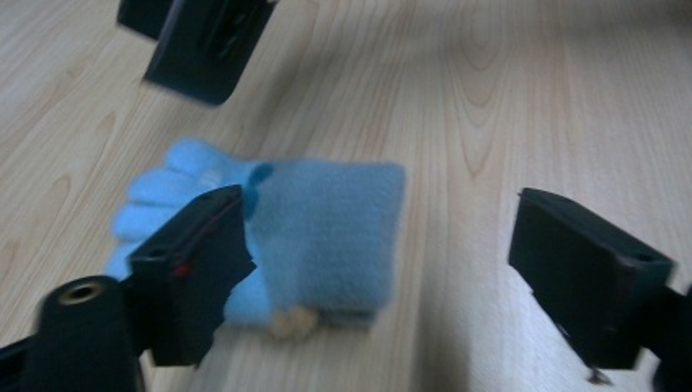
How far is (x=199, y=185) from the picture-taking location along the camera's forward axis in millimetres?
163

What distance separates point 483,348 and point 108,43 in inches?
12.93

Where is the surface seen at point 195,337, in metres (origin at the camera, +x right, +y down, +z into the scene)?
(-0.031, 0.029, 0.072)

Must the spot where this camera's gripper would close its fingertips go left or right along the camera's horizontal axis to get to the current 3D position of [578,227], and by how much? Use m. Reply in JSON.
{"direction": "right", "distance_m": 0.038}

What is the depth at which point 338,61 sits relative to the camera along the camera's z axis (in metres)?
0.226

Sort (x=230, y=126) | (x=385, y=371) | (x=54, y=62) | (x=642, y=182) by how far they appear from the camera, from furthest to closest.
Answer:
(x=54, y=62) > (x=230, y=126) > (x=642, y=182) > (x=385, y=371)

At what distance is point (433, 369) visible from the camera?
0.127 meters

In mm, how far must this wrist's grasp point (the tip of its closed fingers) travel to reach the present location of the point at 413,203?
56

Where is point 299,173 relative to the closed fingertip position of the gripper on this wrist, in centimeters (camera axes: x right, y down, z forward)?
(-2.9, -1.7, 3.1)

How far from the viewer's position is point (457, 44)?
0.727 ft

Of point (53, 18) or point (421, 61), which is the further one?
point (53, 18)

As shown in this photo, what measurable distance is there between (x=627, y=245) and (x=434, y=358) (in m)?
0.083

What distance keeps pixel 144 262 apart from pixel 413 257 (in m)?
0.109

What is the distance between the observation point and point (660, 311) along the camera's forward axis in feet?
0.205

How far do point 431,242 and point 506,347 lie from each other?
0.048 metres

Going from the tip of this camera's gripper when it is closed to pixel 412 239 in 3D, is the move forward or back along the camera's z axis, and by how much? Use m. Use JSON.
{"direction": "forward", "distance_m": 0.041}

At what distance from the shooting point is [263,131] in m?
0.201

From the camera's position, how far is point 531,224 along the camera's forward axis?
86mm

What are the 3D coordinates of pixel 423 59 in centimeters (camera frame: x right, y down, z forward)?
(4.8, -8.4, 21.8)

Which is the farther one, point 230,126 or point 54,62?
point 54,62

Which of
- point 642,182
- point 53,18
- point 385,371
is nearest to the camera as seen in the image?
point 385,371

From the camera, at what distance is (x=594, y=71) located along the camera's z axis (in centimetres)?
19.5

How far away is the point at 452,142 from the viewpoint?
18.1 cm

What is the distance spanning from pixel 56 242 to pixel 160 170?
6.7cm

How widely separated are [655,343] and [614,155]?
0.434ft

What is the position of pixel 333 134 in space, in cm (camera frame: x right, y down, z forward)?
(-0.7, -3.4, 19.3)

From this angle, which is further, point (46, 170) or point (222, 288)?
point (46, 170)
